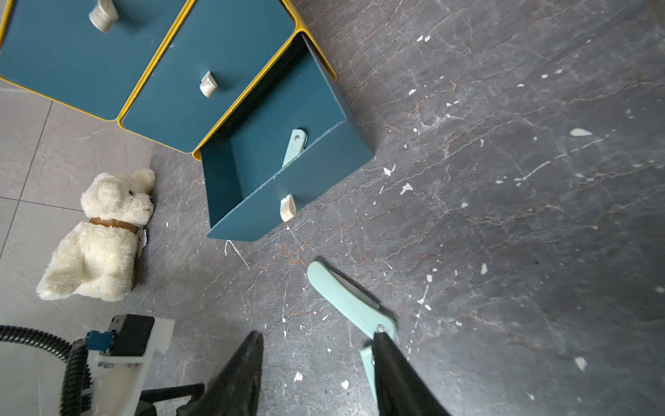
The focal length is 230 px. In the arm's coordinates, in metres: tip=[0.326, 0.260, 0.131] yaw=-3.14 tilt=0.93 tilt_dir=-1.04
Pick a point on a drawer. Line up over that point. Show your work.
Drawer: pixel (296, 98)
Where the gripper would land: (404, 315)
Offset right in the image ≈ -0.110 m
Offset up in the image ≈ 0.239 m
Image right, in the arm's axes = (cos(yaw), sin(yaw)) = (cos(-3.14), sin(-3.14)) = (-1.000, -0.002)
Image up, in the arm's axes = (-sin(yaw), cos(yaw)) = (0.002, -1.000)
Move = offset right × image right + offset up × image up = -0.110 × (-1.000, -0.002) + 0.239 × (0.002, -1.000) = (0.110, -0.239) m
New position = tip + move = (0.326, 0.260) + (0.110, -0.239) = (0.436, 0.021) m
Length of the move = √(0.110² + (-0.239)²) = 0.263 m
Lined up already (within 0.02 m)? 0.263 ≥ 0.02, so no
